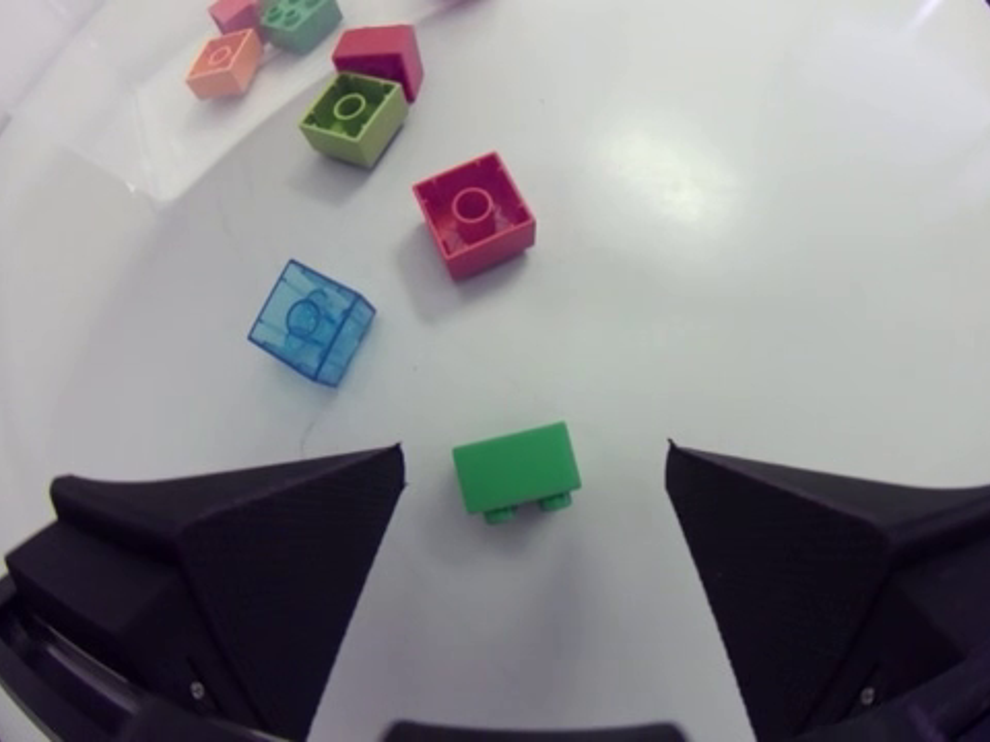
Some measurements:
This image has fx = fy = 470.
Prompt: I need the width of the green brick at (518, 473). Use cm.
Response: 1.9 centimetres

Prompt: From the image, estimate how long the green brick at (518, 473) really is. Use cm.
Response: 3.1 centimetres

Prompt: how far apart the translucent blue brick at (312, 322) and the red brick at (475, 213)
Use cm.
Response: 6.7 centimetres

